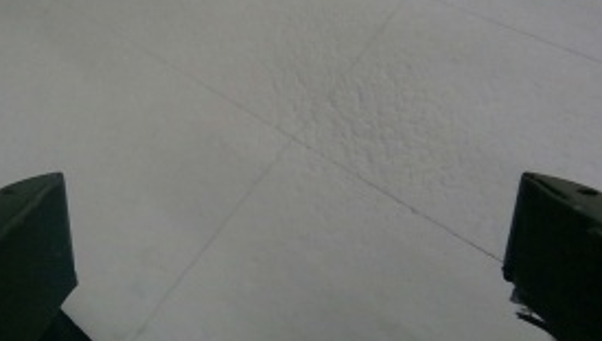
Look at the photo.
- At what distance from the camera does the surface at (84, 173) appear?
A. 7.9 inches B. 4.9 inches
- A.
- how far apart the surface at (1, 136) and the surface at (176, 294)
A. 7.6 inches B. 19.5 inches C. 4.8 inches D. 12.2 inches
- C.
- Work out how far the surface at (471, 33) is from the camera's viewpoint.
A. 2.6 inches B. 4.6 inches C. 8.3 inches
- C.
